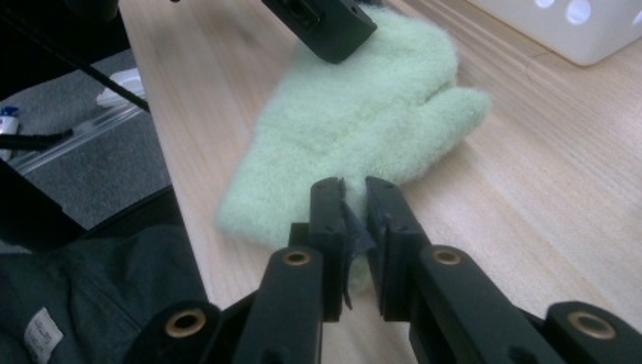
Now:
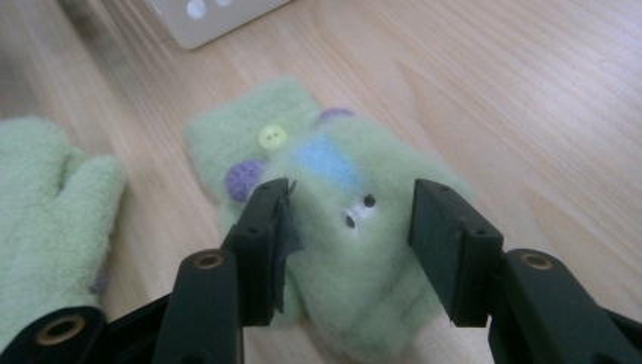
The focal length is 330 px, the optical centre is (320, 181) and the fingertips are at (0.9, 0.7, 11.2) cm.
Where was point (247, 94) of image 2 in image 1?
out of view
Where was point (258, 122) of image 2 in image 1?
out of view
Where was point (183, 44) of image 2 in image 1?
[577, 59]
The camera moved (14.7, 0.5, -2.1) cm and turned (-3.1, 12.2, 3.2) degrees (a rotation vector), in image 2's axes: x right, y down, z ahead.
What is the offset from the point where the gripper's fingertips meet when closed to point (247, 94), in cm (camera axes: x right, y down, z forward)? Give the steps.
In image 1: out of view, so can't triangulate
Estimated depth ≈ 13.7 cm
Right of the camera = (x − centre x) × depth / focal length = (247 − 320) × 13.7 / 330 = -3.0 cm
Down from the camera = (y − centre y) × depth / focal length = (94 − 181) × 13.7 / 330 = -3.6 cm
From the fingertips = (right, down, depth) − fingertips = (-3.0, -3.6, 13.7) − (0.9, 0.7, 11.2) = (-3.9, -4.3, 2.5) cm
Would the fingertips close on that exact spot? no
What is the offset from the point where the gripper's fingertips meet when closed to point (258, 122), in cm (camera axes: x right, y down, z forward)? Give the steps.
In image 1: out of view, so can't triangulate
Estimated depth ≈ 13.0 cm
Right of the camera = (x − centre x) × depth / focal length = (258 − 320) × 13.0 / 330 = -2.4 cm
Down from the camera = (y − centre y) × depth / focal length = (122 − 181) × 13.0 / 330 = -2.3 cm
From the fingertips = (right, down, depth) − fingertips = (-2.4, -2.3, 13.0) − (0.9, 0.7, 11.2) = (-3.3, -3.0, 1.8) cm
Would the fingertips close on that exact spot? no
